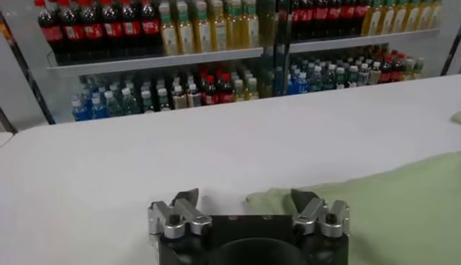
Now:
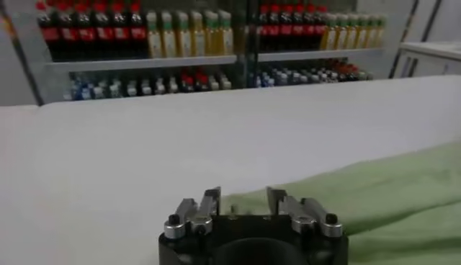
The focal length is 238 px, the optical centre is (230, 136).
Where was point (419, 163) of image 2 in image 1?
out of view
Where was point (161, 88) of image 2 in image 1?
[178, 89]
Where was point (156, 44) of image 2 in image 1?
[171, 38]
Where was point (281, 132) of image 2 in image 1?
[376, 171]
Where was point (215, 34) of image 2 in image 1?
[238, 24]
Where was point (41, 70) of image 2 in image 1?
[45, 76]
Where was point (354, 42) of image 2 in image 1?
[402, 24]
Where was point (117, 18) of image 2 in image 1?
[125, 11]
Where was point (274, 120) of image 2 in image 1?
[357, 148]
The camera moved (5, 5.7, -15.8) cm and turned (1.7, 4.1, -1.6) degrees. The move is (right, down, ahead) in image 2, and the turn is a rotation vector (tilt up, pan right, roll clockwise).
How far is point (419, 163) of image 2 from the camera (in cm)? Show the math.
Same point in image 1: out of view, so can't triangulate
Depth by eye: about 35.5 cm
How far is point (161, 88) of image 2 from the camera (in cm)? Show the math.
Same point in image 1: (178, 89)
Lens distortion: small
Corrected for the turn = (178, 89) rotated by (-1.7, -4.1, 1.6) degrees = (161, 94)
Disparity in y = 94 - 88 = 6 px, too small to triangulate
Depth by eye: about 124.1 cm
